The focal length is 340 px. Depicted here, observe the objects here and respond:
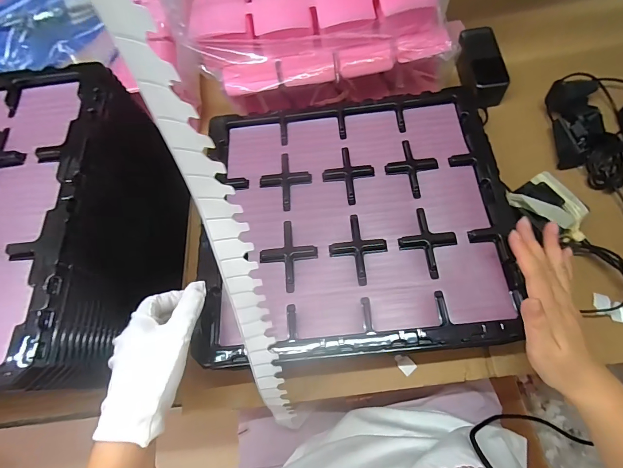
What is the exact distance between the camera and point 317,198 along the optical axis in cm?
43.0

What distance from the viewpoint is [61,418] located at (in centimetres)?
46.7

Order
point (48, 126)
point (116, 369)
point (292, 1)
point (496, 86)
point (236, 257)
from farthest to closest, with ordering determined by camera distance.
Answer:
point (496, 86) > point (292, 1) > point (48, 126) > point (116, 369) > point (236, 257)

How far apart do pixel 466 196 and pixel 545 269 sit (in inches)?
4.95

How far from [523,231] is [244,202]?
0.32 meters

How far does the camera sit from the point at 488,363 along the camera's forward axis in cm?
40.7

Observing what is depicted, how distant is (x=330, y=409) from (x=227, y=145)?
41.2 cm

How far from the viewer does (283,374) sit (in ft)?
1.18

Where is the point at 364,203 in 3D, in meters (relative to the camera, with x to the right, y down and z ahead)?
(0.068, -0.037, 0.420)

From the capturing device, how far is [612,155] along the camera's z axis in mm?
459

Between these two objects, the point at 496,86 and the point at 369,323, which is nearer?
the point at 369,323

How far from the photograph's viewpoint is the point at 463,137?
1.439 ft

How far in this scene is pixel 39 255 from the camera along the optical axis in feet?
1.00

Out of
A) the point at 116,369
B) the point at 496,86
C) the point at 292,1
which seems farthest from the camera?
the point at 496,86

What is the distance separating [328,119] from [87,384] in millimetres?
413

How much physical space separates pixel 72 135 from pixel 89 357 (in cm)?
22.0

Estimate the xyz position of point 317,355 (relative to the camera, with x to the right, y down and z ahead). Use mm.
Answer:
(8, 124, 343)

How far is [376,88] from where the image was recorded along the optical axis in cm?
53.4

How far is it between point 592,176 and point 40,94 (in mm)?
725

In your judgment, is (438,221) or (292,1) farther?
(292,1)

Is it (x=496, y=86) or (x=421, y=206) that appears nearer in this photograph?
(x=421, y=206)

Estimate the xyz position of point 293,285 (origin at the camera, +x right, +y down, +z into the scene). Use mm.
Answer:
(-20, 58, 382)

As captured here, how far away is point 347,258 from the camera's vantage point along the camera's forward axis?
389 mm
